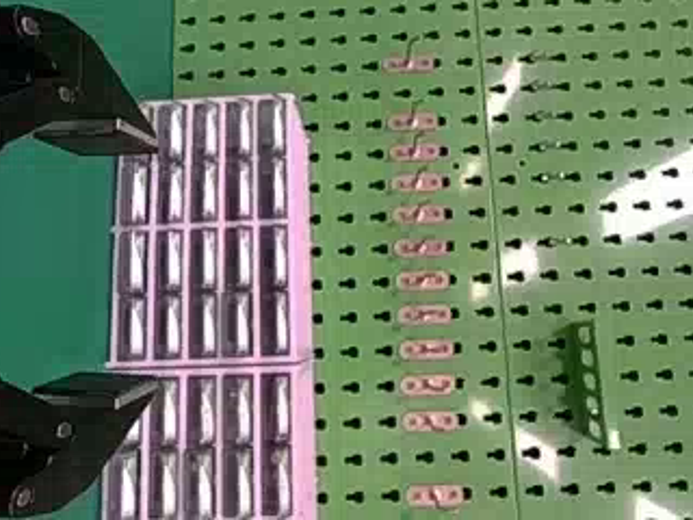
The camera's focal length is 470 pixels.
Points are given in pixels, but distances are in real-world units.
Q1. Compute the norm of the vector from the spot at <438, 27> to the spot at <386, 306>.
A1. 0.458 m

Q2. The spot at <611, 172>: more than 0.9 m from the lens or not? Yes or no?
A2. No

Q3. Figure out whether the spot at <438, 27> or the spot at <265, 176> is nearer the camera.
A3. The spot at <265, 176>

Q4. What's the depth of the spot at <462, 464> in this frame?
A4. 0.640 m

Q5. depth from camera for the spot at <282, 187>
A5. 0.556 m

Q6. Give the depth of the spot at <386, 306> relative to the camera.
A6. 0.683 m

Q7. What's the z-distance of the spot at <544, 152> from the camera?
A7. 0.708 m

